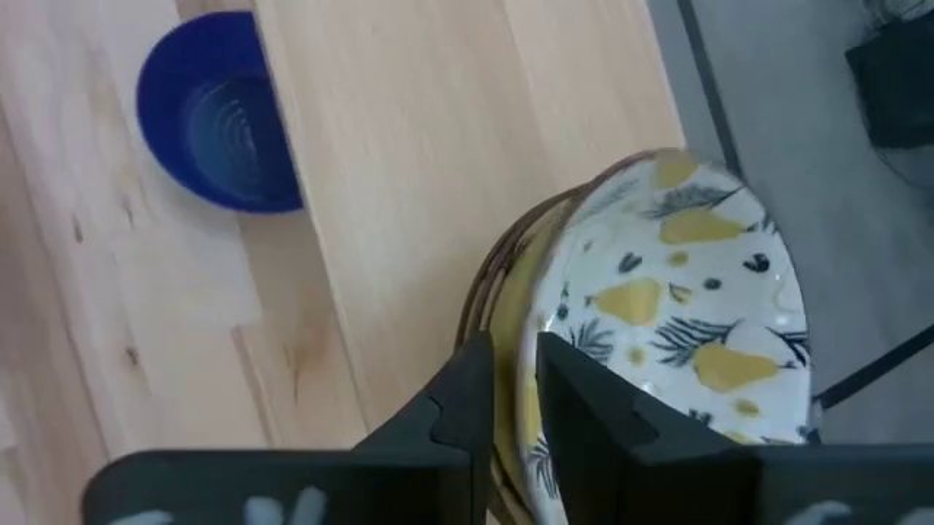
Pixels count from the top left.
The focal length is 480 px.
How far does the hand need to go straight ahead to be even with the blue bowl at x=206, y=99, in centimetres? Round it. ~21 centimetres
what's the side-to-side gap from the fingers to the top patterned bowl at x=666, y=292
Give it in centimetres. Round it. right 6 centimetres
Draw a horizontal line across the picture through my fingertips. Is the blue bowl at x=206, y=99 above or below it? above
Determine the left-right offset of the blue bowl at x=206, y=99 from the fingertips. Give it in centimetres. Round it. left 17 centimetres
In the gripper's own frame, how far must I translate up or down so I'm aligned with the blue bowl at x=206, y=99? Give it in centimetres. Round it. up 5 centimetres
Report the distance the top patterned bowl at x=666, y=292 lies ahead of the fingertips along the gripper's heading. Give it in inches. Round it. ~2 inches
